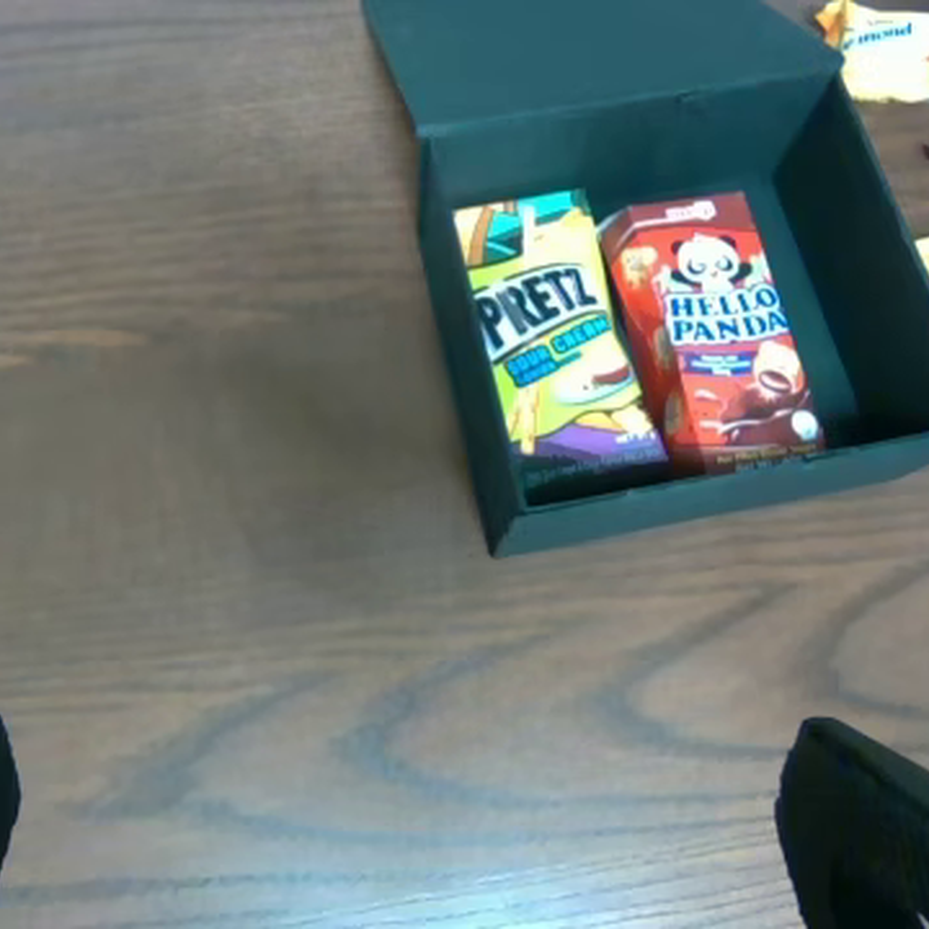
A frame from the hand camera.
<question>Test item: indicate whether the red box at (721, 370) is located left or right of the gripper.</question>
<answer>Right for the red box at (721, 370).</answer>
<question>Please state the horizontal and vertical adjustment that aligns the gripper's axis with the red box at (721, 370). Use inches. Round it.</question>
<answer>Go 6 in to the right and 2 in down.</answer>
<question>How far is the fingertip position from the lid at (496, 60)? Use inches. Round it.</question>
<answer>The lid at (496, 60) is 15 in away.</answer>
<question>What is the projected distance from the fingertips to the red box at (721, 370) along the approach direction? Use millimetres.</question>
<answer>I'd say 277 mm.</answer>
